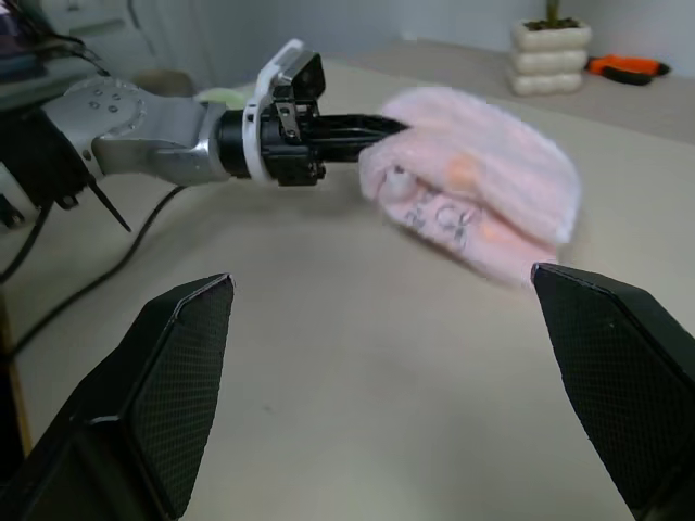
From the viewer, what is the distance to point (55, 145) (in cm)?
27.2

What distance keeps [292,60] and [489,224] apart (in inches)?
6.98

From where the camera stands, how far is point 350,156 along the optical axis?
1.027ft

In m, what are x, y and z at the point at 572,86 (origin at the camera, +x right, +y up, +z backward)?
(0.304, 0.228, -0.562)

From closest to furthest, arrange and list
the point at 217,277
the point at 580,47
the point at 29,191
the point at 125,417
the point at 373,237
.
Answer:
the point at 125,417
the point at 217,277
the point at 29,191
the point at 373,237
the point at 580,47

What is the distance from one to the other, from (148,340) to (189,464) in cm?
2.2

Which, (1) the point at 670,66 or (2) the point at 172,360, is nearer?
(2) the point at 172,360

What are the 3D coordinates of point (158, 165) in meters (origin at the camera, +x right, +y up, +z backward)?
(-0.131, 0.067, -0.306)

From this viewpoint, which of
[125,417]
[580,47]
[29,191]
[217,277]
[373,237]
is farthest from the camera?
[580,47]

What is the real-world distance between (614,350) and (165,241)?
1.236ft

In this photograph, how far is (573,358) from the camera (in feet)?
0.28

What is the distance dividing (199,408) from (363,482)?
158 mm

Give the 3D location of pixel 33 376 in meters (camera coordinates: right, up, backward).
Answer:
(-0.211, -0.080, -0.290)

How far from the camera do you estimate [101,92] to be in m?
0.29

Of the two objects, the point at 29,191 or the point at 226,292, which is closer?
the point at 226,292

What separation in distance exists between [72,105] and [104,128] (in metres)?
0.03

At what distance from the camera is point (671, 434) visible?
0.199 ft

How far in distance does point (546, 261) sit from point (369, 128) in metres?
0.15

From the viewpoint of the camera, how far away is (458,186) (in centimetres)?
29.4

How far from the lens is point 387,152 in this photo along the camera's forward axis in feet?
0.97

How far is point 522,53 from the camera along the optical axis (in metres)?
0.55

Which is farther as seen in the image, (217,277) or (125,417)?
(217,277)

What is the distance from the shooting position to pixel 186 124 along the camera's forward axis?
30.2 centimetres
